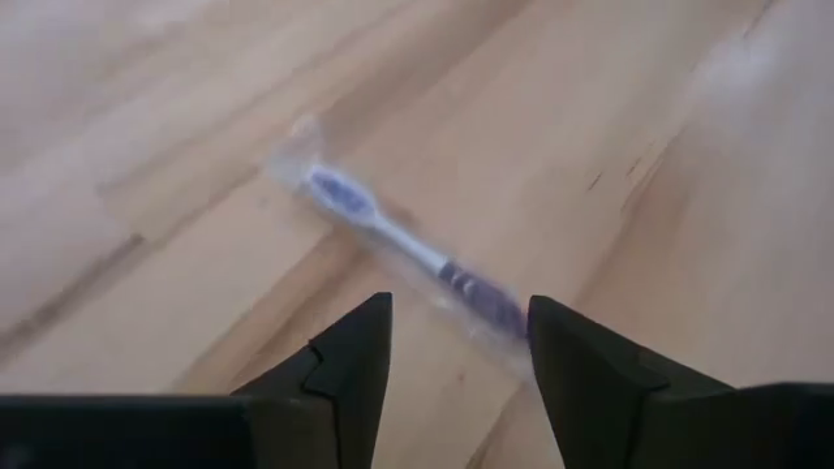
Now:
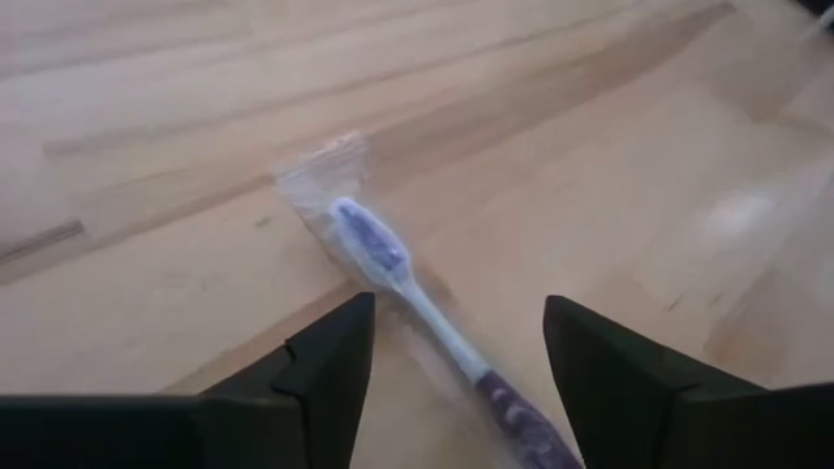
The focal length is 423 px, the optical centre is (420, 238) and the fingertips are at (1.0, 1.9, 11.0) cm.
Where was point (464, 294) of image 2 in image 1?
[423, 213]
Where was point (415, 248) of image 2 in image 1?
[377, 190]
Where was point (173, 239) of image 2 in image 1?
[204, 229]
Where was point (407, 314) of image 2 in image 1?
[380, 240]
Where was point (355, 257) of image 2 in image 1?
[333, 209]
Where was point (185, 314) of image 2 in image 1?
[228, 279]
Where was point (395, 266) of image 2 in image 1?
[361, 209]
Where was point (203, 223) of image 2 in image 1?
[221, 213]
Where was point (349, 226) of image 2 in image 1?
[323, 188]
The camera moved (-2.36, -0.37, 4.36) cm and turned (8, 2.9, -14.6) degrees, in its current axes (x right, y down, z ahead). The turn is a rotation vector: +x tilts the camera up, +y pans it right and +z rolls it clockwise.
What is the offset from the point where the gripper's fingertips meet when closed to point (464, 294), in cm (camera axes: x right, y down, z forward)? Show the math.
Same point in image 1: (423, 213)
Lens distortion: small
With the camera's turn undone = (423, 213) rotated by (-8, -2.9, 14.6) degrees = (400, 270)
Disparity in x = 400 − 464 = -64 px
Pixels from centre = 400 − 420 = -20 px
Depth = (focal length × move right − pixels from centre × move ahead) ÷ disparity = (423 × (-2.36) − (-20) × 4.36) ÷ (-64) = (-998.28 − (-87.2)) ÷ (-64) = -911.08 ÷ (-64) = 14.2 cm
Right of the camera = (x − centre x) × depth ÷ focal length = (464 − 420) × 14.2 ÷ 423 = 1.5 cm
Down from the camera = (y − centre y) × depth ÷ focal length = (294 − 238) × 14.2 ÷ 423 = 1.9 cm
From the fingertips = (right, down, depth) − fingertips = (1.5, 1.9, 14.2) − (1.0, 1.9, 11.0) = (0.5, 0.0, 3.2) cm
Between the fingers? no
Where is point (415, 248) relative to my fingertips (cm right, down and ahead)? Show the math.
Same point in image 1: (377, 190)
Lens distortion: small
With the camera's turn undone = (377, 190) rotated by (-8, -2.9, 14.6) degrees = (362, 237)
Disparity in x = 362 − 415 = -53 px
Pixels from centre = 362 − 420 = -58 px
Depth = (focal length × move right − pixels from centre × move ahead) ÷ disparity = (423 × (-2.36) − (-58) × 4.36) ÷ (-53) = (-998.28 − (-252.88)) ÷ (-53) = -745.4 ÷ (-53) = 14.1 cm
Right of the camera = (x − centre x) × depth ÷ focal length = (415 − 420) × 14.1 ÷ 423 = -0.2 cm
Down from the camera = (y − centre y) × depth ÷ focal length = (248 − 238) × 14.1 ÷ 423 = 0.3 cm
From the fingertips = (right, down, depth) − fingertips = (-0.2, 0.3, 14.1) − (1.0, 1.9, 11.0) = (-1.2, -1.6, 3.1) cm
Between the fingers? no
